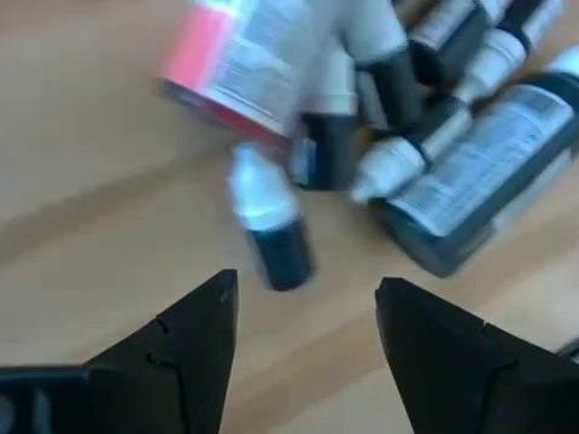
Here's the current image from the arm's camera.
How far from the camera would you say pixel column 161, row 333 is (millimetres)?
Its depth is about 68 mm.
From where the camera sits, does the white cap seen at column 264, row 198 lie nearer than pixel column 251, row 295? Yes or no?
Yes
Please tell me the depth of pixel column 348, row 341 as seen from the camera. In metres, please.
It's roughly 0.168 m from the lens.
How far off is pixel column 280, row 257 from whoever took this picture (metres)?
Somewhere near 0.119 m.
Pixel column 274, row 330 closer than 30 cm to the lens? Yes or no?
Yes
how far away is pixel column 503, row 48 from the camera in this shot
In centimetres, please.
About 13.3 cm from the camera.
